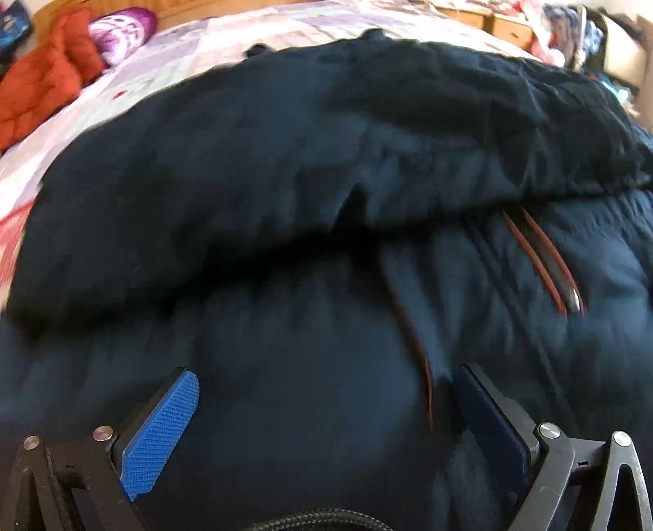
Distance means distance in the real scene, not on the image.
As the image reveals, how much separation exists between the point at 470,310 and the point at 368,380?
0.193ft

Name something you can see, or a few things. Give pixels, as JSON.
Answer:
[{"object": "large dark navy padded jacket", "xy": [285, 204]}, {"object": "purple-white pillow", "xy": [123, 28]}]

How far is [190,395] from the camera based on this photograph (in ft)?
0.30

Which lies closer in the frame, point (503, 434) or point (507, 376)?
point (503, 434)

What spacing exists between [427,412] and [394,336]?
3.7 cm

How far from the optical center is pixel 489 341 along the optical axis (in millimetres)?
101

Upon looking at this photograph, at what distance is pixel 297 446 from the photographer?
8.9 cm

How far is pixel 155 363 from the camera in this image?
0.359ft

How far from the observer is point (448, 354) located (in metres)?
0.10

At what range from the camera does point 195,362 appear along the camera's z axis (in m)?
0.11

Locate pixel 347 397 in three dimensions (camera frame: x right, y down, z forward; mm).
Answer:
(10, 53, 98)

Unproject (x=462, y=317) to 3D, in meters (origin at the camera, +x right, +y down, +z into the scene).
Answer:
(0.065, 0.022, 0.109)

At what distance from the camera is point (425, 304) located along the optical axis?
11.4cm

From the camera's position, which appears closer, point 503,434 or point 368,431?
point 503,434

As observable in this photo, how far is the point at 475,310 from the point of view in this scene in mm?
109

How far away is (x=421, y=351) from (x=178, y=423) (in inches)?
4.11

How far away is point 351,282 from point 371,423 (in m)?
0.07
